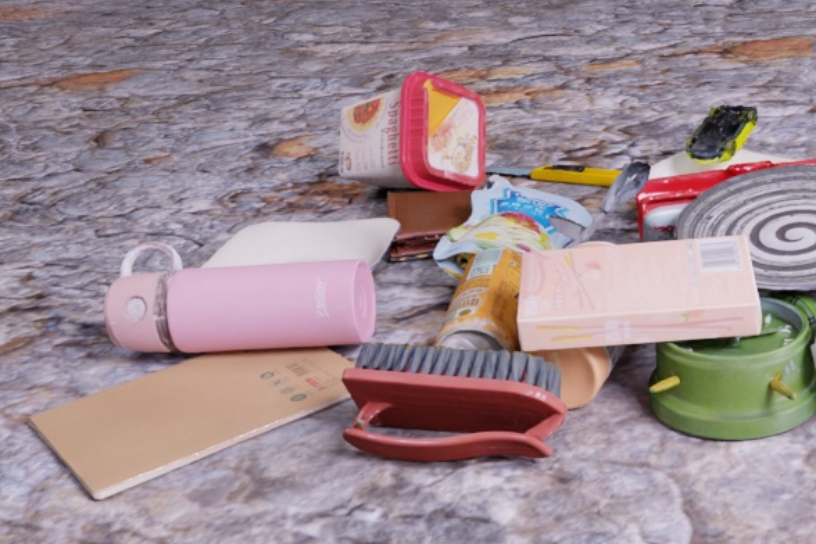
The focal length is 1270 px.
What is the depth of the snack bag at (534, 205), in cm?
111.2
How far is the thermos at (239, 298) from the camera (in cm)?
97.9
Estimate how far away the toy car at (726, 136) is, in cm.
124.4
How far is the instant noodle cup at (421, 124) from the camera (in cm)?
129.2
